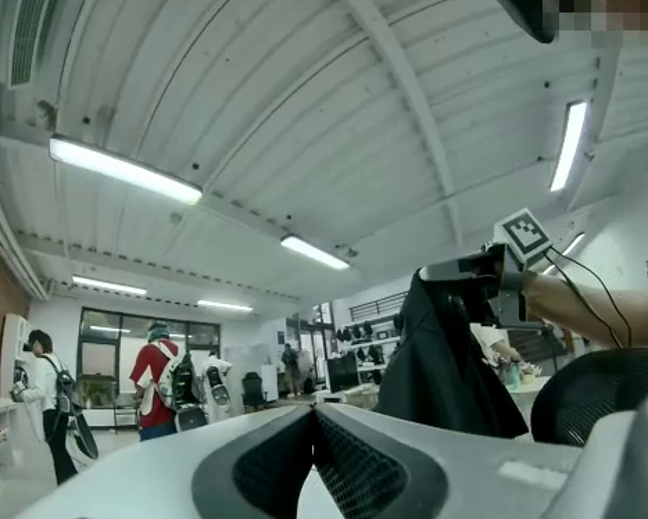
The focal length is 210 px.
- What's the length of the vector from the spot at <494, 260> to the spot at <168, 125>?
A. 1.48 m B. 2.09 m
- B. 2.09 m
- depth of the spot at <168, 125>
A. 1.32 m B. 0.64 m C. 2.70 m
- A. 1.32 m
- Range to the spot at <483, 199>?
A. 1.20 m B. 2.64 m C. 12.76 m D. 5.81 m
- B. 2.64 m
